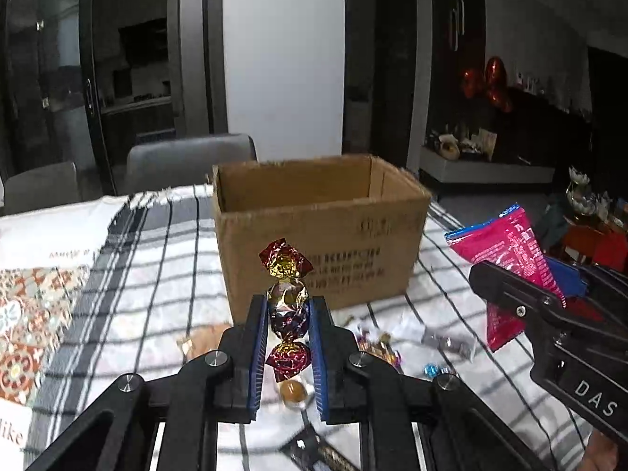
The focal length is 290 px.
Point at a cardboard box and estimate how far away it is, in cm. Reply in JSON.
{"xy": [355, 213], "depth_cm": 27.9}
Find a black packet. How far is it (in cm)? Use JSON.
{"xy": [310, 451], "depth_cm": 19.8}
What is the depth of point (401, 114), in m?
2.723
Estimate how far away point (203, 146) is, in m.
0.739
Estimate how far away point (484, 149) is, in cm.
215.3
